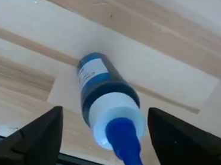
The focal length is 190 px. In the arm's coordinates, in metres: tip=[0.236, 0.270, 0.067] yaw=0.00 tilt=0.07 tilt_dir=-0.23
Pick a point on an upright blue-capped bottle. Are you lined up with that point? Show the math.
Upright blue-capped bottle: pixel (107, 96)
Going straight down, the gripper lands at: (107, 115)
Offset right in the picture ≈ -0.001 m
Offset up in the picture ≈ 0.013 m
Picture right, in the arm's axes = (cos(yaw), sin(yaw)) = (cos(0.00), sin(0.00)) = (1.000, 0.000)
Picture up, in the arm's axes = (-sin(yaw), cos(yaw)) = (0.000, 1.000)
Move = offset right × picture right + offset up × picture up = -0.001 × (1.000, 0.000) + 0.013 × (0.000, 1.000) = (-0.001, 0.013) m
New position = tip + move = (0.236, 0.270) + (-0.001, 0.013) = (0.235, 0.283) m
Distance to move = √((-0.001)² + 0.013²) = 0.013 m
Lined up (within 0.02 m)? 0.013 < 0.02, so yes
